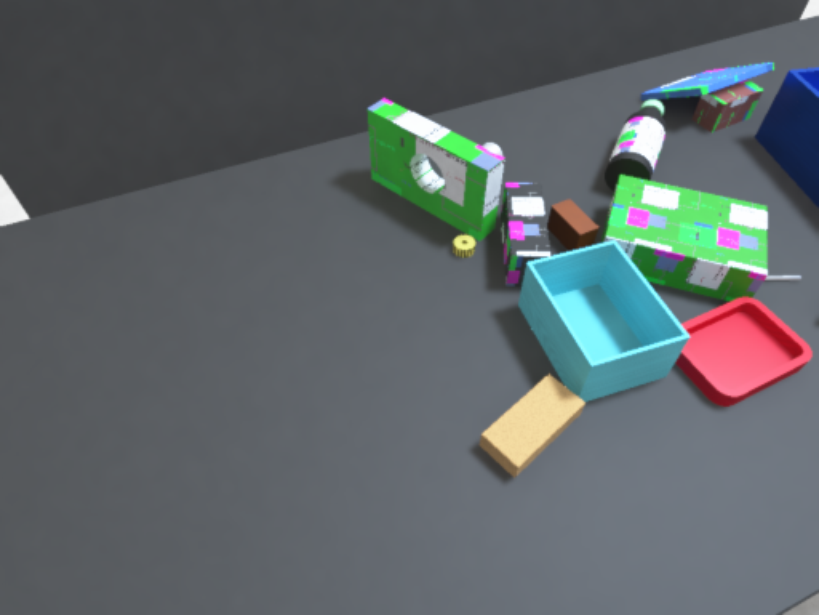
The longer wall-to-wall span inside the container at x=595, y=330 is 12.0 centimetres.
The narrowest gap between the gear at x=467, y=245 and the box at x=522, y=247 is 3.2 centimetres.
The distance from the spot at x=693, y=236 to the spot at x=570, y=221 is 12.6 centimetres.
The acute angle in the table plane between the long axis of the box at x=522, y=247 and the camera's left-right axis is 87°.
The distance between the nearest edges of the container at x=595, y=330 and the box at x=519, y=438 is 0.5 centimetres.
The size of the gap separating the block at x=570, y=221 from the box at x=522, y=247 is 1.2 centimetres.
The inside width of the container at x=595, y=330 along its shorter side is 9.0 centimetres.
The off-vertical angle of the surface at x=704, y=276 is 0°.
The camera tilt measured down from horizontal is 51°.
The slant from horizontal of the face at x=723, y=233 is 0°.
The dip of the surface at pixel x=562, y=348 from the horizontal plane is 90°.
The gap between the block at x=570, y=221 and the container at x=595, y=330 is 4.4 centimetres.
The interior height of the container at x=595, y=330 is 6.1 centimetres.
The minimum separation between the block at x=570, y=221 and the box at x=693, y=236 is 0.8 centimetres.
